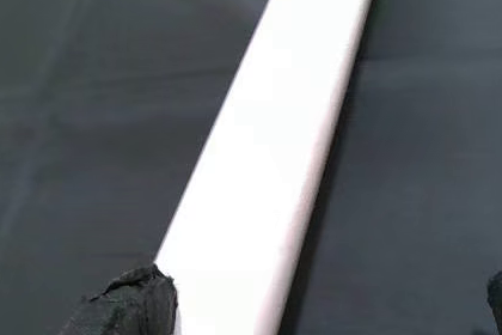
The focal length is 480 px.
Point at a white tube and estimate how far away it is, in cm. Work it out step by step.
Pixel: (228, 253)
Opposite edges: (173, 217), (298, 253)
Span in the image = √((298 - 173)² + (253 - 217)²) = 130 px
Real span ≈ 3.2 cm
Distance from the camera = focal length · real span / span in the image = 480 · 3.2 / 130 = 11.8 cm
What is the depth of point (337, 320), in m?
0.12
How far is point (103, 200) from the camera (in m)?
0.15
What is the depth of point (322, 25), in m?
0.14
